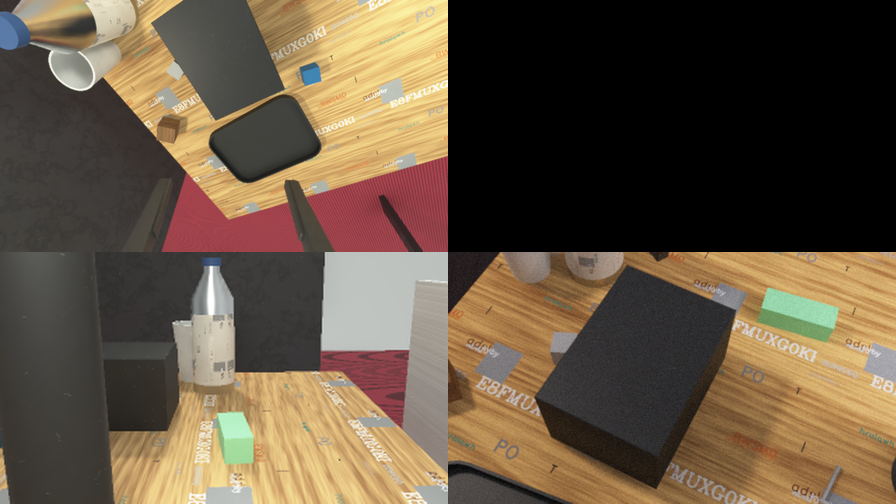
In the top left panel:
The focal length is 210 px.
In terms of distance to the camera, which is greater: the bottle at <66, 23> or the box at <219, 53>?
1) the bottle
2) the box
2)
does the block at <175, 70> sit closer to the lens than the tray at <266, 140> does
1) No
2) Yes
2)
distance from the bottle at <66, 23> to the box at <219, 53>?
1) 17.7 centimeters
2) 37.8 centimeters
1)
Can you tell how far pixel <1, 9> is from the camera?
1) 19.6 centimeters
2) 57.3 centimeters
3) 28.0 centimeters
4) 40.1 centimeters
2)
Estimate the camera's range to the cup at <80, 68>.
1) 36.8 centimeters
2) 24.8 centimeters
1)
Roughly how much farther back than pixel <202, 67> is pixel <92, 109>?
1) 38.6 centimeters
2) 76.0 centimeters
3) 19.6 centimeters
1)
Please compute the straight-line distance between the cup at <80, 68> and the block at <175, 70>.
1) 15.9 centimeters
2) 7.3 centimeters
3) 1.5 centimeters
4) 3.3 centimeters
1)
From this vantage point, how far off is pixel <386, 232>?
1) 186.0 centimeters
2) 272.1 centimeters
1)
